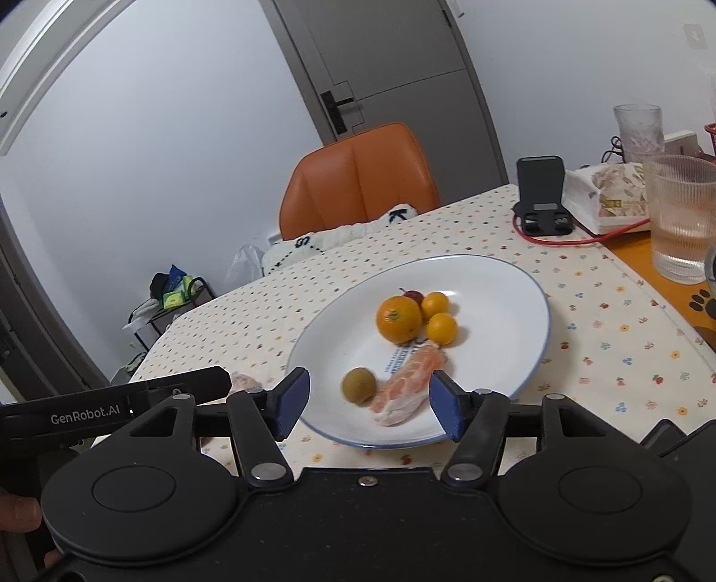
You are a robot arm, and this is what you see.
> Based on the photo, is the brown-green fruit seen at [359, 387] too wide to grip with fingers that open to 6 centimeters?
No
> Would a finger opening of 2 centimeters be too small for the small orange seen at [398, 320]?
Yes
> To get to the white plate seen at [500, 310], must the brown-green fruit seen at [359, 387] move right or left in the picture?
right
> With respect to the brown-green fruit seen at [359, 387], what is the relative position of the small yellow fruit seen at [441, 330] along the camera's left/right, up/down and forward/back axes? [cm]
right 6.3, up 3.9 and forward 1.8
